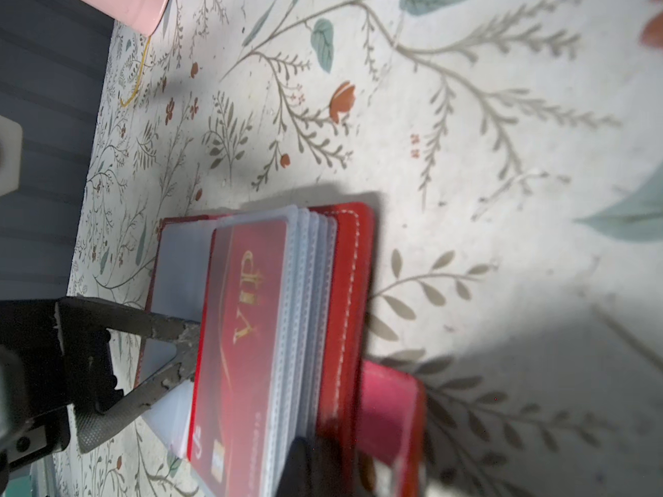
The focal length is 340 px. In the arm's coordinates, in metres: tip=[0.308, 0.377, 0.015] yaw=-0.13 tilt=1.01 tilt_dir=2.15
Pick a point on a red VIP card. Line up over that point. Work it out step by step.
Red VIP card: pixel (241, 313)
Going straight down, the gripper lands at: (318, 459)
Gap right in the picture ~ -0.018 m
Gap up in the picture ~ 0.038 m
Picture right, in the arm's axes = (cos(yaw), sin(yaw)) = (cos(-0.13), sin(-0.13)) = (0.992, -0.130)
Picture up, in the arm's axes = (-sin(yaw), cos(yaw)) = (0.130, 0.992)
Move = gap right * picture right + gap up * picture up = -0.018 * (0.992, -0.130) + 0.038 * (0.130, 0.992) = (-0.013, 0.040) m
Goal = tip + move = (0.308, 0.377) + (-0.013, 0.040) = (0.295, 0.417) m
Length of the move = sqrt((-0.013)**2 + 0.040**2) = 0.042 m
Lined up before the move (within 0.02 m)? 0.042 >= 0.02, so no
